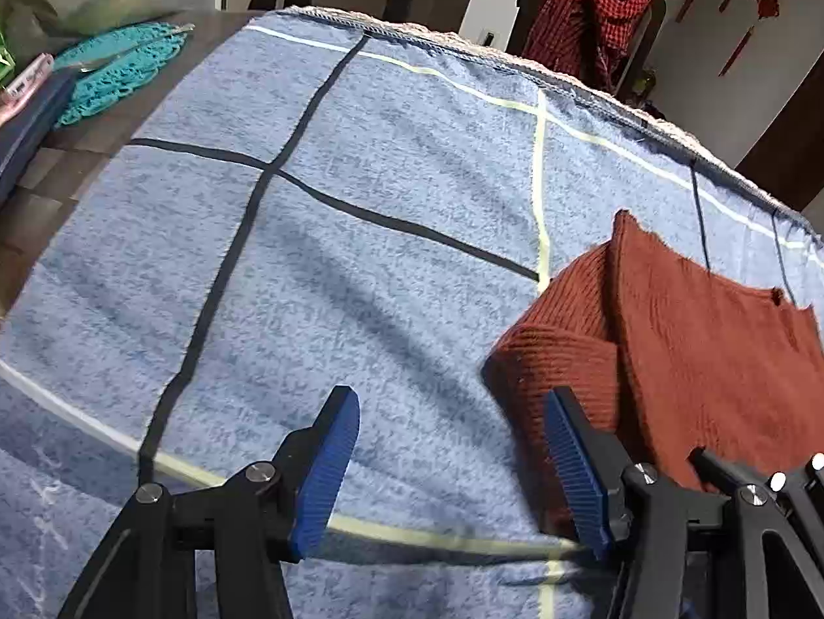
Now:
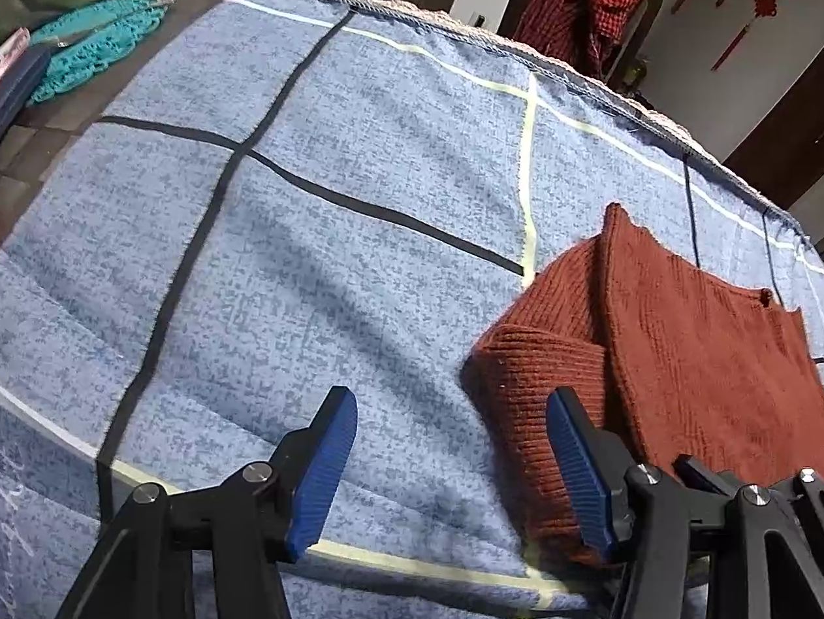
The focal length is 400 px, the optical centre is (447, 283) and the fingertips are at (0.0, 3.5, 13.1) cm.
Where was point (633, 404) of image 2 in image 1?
[644, 399]
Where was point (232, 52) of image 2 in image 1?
[255, 78]
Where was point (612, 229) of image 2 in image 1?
[622, 235]
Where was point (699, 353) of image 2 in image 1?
[710, 351]
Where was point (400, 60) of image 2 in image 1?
[415, 82]
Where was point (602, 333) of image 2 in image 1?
[614, 332]
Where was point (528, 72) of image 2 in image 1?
[536, 88]
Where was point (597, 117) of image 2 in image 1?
[604, 129]
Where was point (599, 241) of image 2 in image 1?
[610, 247]
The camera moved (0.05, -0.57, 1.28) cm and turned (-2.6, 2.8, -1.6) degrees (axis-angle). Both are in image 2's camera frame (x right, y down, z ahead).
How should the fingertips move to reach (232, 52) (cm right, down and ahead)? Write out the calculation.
Same point in image 1: (255, 78)
Lens distortion: too large to triangulate
Depth by eye ≈ 19.6 cm
Right of the camera ≈ -13.7 cm
Down from the camera ≈ -14.7 cm
Offset = (right, down, depth) − fingertips = (-13.7, -14.7, 19.6) − (0.0, 3.5, 13.1) = (-13.7, -18.2, 6.5) cm
Between the fingers? no
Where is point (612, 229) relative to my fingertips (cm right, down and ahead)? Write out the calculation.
Same point in image 1: (622, 235)
Lens distortion: too large to triangulate
Depth by eye ≈ 21.2 cm
Right of the camera ≈ 9.4 cm
Down from the camera ≈ -3.0 cm
Offset = (right, down, depth) − fingertips = (9.4, -3.0, 21.2) − (0.0, 3.5, 13.1) = (9.4, -6.5, 8.1) cm
Between the fingers? no
